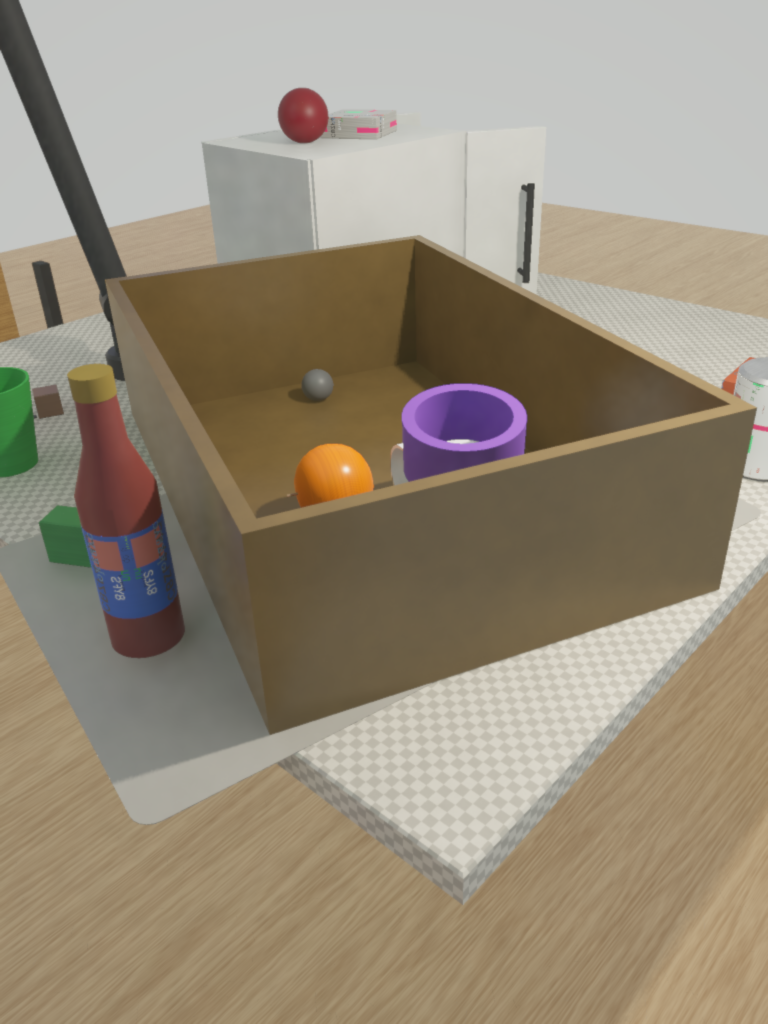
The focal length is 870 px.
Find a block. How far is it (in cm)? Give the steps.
Pixel: (47, 401)
Opposite edges: (44, 386), (51, 416)
Size in the image = √((51 - 44)² + (416 - 386)²) = 31 px
True size ≈ 3.8 cm
Distance from the camera = focal length × true size / size in the image = 870 × 3.8 / 31 = 106.6 cm
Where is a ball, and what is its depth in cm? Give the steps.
Pixel: (303, 115)
Opposite edges: (283, 96), (321, 134)
Size in the image = √((321 - 283)² + (134 - 96)²) = 54 px
True size ≈ 6.5 cm
Distance from the camera = focal length × true size / size in the image = 870 × 6.5 / 54 = 104.7 cm
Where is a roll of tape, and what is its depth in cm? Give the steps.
Pixel: (460, 422)
Opposite edges: (403, 439), (524, 410)
Size in the image = √((524 - 403)² + (439 - 410)²) = 124 px
True size ≈ 9.7 cm
Distance from the camera = focal length × true size / size in the image = 870 × 9.7 / 124 = 68.1 cm
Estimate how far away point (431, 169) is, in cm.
117.7
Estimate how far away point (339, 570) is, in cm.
57.2
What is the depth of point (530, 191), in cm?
121.2
